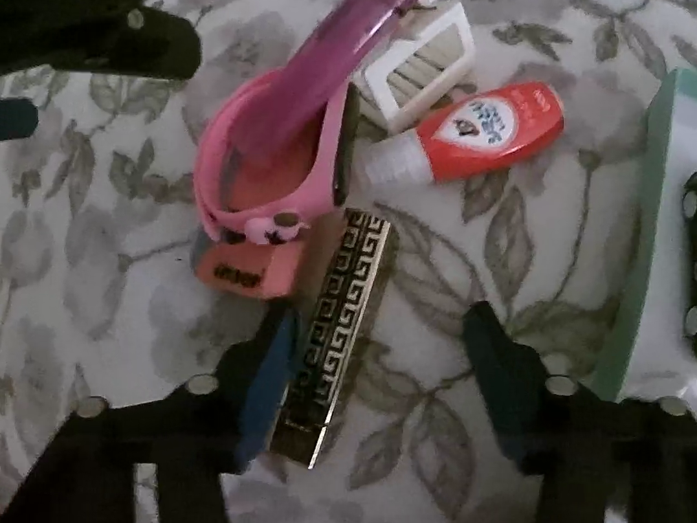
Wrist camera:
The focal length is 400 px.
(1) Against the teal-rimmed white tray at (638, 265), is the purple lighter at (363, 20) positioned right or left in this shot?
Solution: Left.
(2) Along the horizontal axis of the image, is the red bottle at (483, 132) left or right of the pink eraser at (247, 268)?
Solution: Right.
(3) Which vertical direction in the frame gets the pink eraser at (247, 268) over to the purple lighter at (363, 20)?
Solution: Up.
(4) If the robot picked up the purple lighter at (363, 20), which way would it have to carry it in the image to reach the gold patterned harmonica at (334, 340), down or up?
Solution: Down.
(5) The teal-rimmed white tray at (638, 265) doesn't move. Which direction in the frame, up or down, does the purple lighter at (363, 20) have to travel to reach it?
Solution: Down.
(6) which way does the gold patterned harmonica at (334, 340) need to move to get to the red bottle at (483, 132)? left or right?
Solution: Right.
